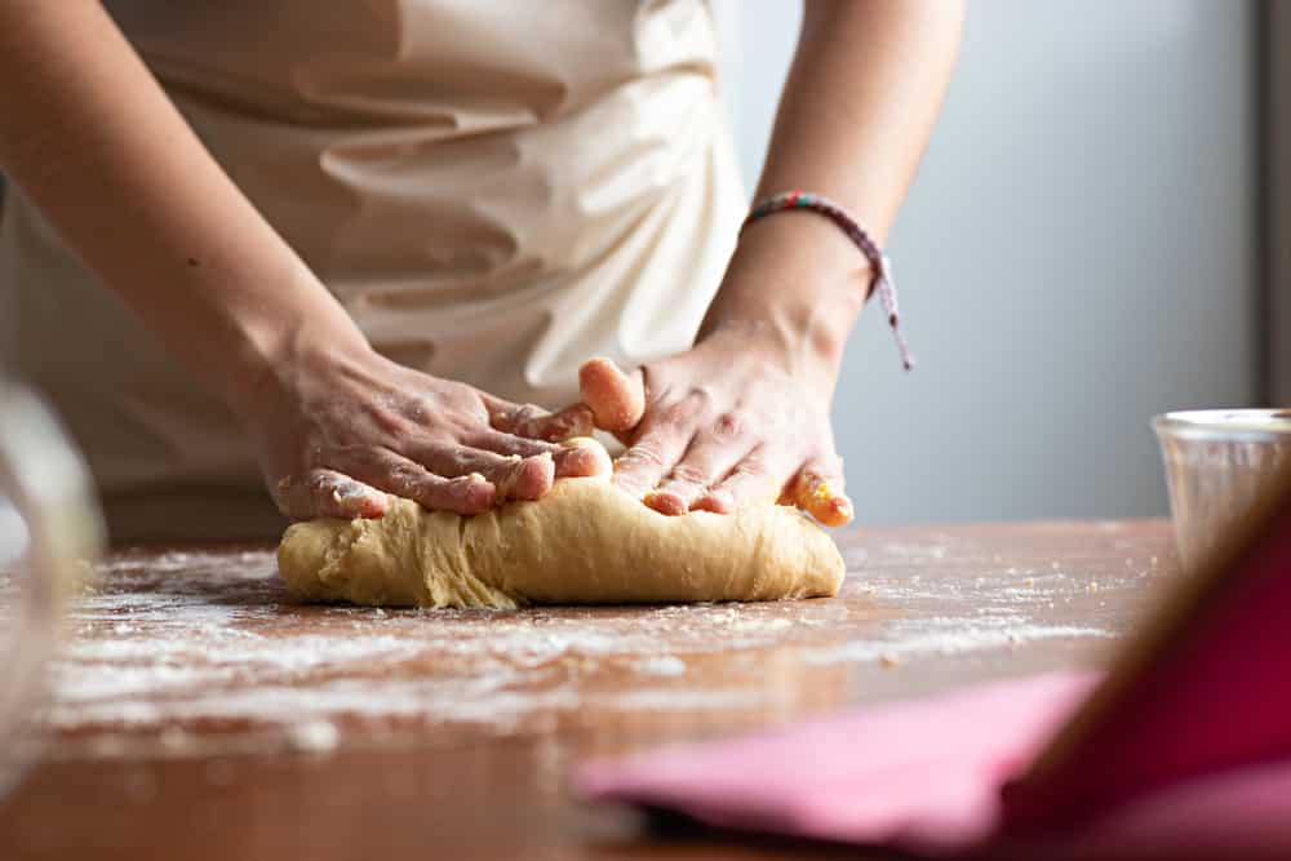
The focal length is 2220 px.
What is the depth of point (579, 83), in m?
1.02
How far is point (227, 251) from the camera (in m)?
0.86
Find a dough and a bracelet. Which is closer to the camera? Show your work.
Dough: pixel (560, 554), depth ≈ 78.9 cm
Bracelet: pixel (856, 239), depth ≈ 95.3 cm
Comparison: 78.9 < 95.3
Closer to the camera: dough
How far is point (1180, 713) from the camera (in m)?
0.48
